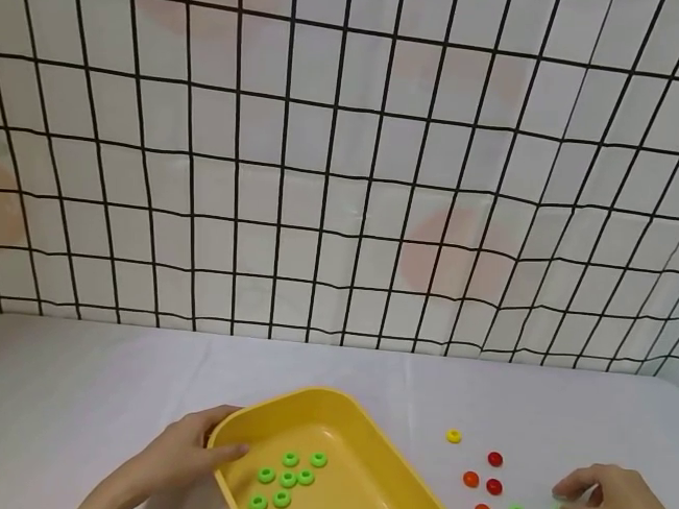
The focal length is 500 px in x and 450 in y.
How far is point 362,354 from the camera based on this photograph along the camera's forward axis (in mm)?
716

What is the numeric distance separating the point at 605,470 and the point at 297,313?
1.372 feet

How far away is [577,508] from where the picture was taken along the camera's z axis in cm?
48.4

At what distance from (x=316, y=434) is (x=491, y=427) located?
220mm

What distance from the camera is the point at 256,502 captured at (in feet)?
1.61

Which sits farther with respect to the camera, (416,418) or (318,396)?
(416,418)

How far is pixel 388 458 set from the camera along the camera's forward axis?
502mm

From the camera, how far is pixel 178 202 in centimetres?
61.9

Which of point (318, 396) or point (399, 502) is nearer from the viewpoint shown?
point (399, 502)

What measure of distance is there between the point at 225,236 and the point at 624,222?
0.50m

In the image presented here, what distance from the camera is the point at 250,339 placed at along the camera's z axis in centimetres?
71.6

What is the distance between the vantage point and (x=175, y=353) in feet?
2.21

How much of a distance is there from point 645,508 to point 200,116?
615mm

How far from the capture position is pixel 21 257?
67.3 cm

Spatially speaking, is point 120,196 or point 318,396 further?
point 120,196

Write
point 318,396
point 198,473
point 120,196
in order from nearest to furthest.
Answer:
point 198,473, point 318,396, point 120,196

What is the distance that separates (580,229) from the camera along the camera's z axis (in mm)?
607

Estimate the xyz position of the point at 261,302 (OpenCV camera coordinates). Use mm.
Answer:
(-105, 73, 695)

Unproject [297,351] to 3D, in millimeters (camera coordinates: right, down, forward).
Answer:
(-57, 151, 712)

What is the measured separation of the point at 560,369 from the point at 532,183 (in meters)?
0.34

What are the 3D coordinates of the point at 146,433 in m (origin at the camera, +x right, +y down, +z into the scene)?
(-0.220, 0.229, 0.599)

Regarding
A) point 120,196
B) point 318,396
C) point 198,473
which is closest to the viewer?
point 198,473

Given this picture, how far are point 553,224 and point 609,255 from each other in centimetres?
9.9
